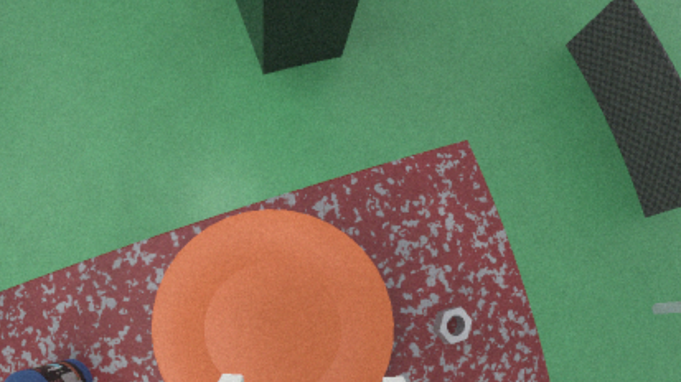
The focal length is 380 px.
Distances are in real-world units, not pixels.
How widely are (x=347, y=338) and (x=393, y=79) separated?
42.60 inches

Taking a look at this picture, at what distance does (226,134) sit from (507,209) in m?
0.930

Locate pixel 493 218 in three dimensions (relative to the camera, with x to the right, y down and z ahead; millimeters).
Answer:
(169, 27, 398)

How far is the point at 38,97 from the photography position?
102.6 cm

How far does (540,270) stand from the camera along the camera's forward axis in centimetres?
117.1

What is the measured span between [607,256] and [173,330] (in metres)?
1.542

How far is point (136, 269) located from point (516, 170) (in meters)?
1.255

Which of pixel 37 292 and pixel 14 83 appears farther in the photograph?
pixel 14 83

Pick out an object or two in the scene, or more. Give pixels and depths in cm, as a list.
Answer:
- plate (274, 325): 32.3 cm
- nut (459, 330): 34.9 cm

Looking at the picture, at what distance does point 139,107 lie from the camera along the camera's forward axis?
3.544ft

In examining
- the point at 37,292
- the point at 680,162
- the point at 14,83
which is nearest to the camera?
the point at 37,292

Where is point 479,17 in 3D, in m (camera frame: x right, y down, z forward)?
(0.594, -0.743, 1.455)

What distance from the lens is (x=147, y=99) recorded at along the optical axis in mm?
1093

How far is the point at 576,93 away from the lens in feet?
4.769

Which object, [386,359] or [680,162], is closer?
[386,359]

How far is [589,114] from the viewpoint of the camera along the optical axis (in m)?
1.435

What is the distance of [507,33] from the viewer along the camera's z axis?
1.461 m

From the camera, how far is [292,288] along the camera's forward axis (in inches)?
13.20
